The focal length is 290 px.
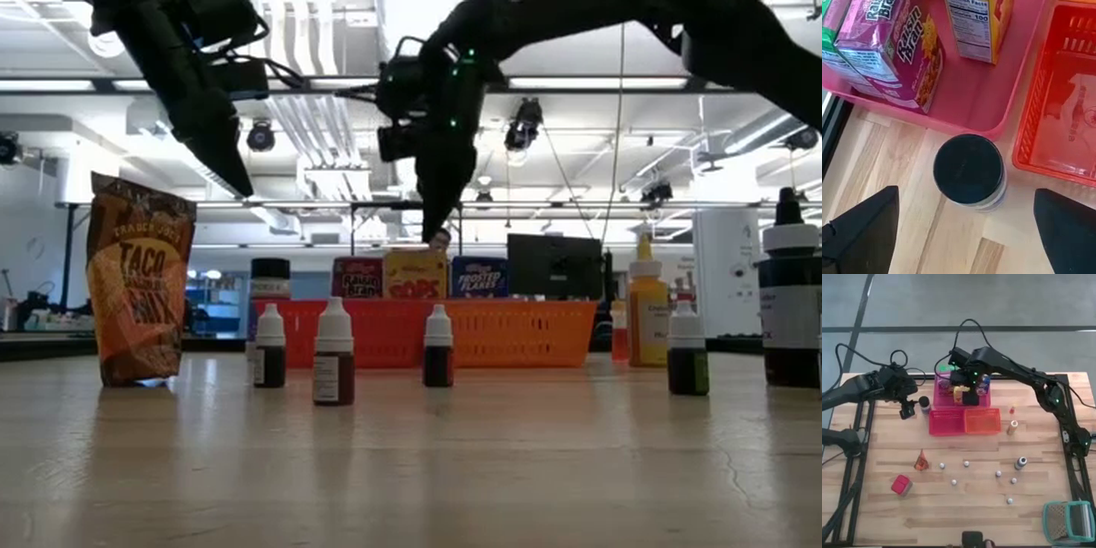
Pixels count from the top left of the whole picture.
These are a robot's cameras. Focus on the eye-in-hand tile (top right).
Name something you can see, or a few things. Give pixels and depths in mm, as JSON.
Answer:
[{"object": "black-lidded jar", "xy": [967, 171], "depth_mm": 182}]

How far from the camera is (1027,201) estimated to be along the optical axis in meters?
0.278

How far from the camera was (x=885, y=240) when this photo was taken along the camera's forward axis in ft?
0.285

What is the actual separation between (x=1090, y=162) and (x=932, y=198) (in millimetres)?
153

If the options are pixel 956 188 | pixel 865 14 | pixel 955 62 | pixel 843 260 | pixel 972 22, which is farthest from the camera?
pixel 955 62

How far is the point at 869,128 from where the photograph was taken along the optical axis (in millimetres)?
325

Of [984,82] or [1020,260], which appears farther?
[984,82]

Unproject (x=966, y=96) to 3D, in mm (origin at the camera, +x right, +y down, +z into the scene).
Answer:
(7, -43, 317)

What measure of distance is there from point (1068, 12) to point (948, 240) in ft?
0.772

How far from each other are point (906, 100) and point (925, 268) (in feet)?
0.529

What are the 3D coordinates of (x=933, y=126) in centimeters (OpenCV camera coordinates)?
(-2.6, -1.0, 29.6)

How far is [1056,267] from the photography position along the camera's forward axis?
91 mm

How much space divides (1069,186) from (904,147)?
0.169 metres

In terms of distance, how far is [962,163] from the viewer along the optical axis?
18.3cm

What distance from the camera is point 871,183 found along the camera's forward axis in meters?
0.307

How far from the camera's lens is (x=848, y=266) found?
61 millimetres

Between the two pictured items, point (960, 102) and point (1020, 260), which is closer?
point (1020, 260)

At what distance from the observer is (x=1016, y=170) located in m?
0.288
